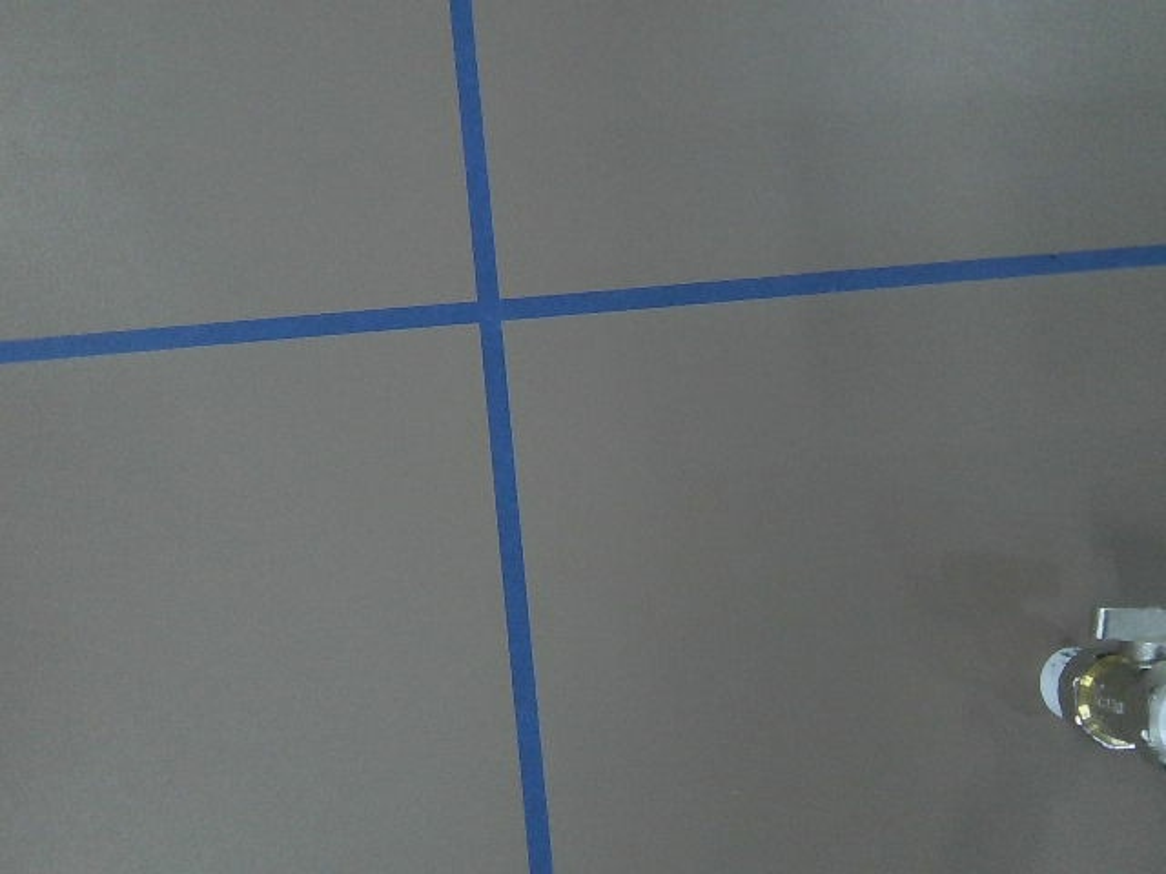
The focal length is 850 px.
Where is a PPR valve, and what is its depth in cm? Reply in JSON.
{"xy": [1103, 687], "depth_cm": 35.2}
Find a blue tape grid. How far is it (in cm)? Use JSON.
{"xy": [492, 310], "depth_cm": 39.0}
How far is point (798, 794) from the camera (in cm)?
38.4
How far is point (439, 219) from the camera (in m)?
0.391
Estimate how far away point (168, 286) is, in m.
0.382
